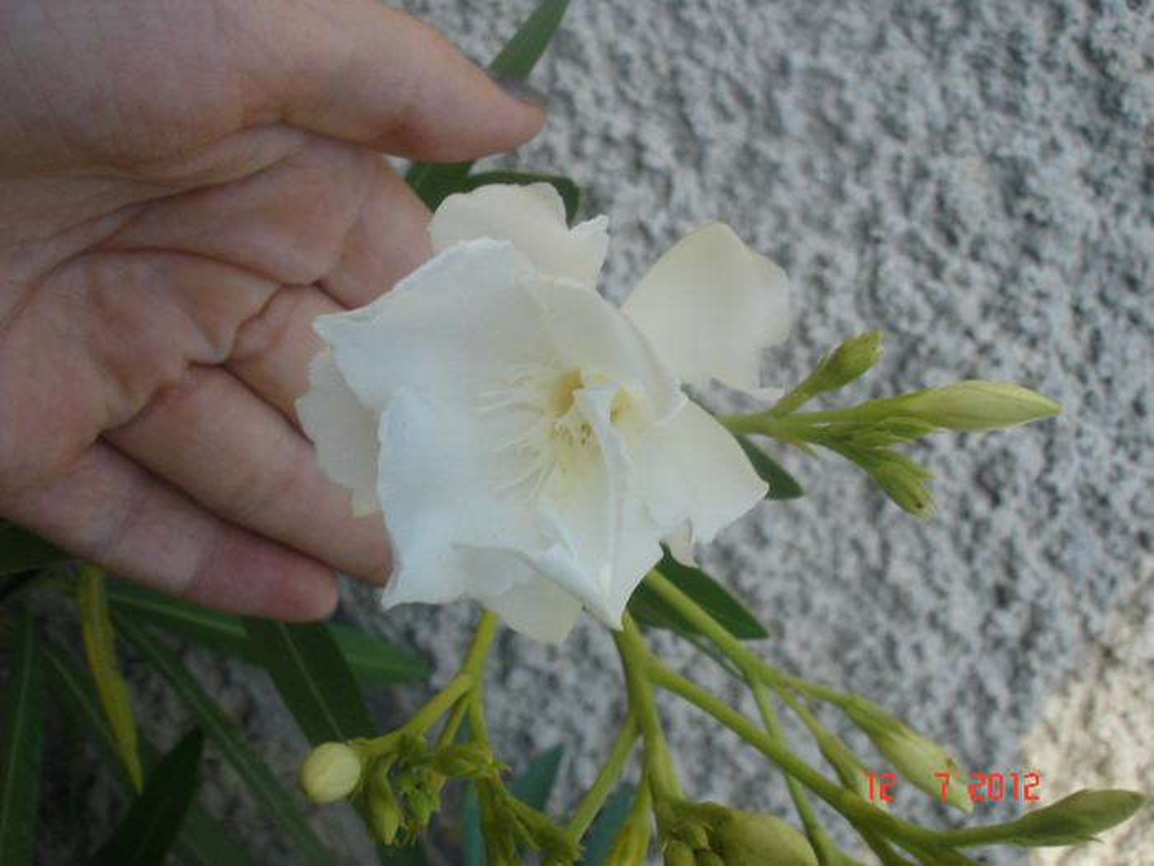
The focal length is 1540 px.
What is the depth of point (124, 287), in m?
0.311
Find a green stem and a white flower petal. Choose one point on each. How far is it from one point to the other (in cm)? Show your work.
Green stem: at (795, 764), depth ≈ 24.6 cm
White flower petal: at (442, 327), depth ≈ 22.6 cm
Difference in the image plane ≈ 8.8 cm
Depth difference = 24.6 - 22.6 = 2.0 cm
Straight-line distance = sqrt(difference in the image plane^2 + depth difference^2) = sqrt(8.8^2 + 2.0^2) = 9.0 cm
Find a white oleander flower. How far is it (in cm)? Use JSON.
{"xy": [541, 409], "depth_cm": 23.8}
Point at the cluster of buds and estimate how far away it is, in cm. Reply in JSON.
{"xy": [897, 418], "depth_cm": 24.7}
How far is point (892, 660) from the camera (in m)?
0.365
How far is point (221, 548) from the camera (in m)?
0.330
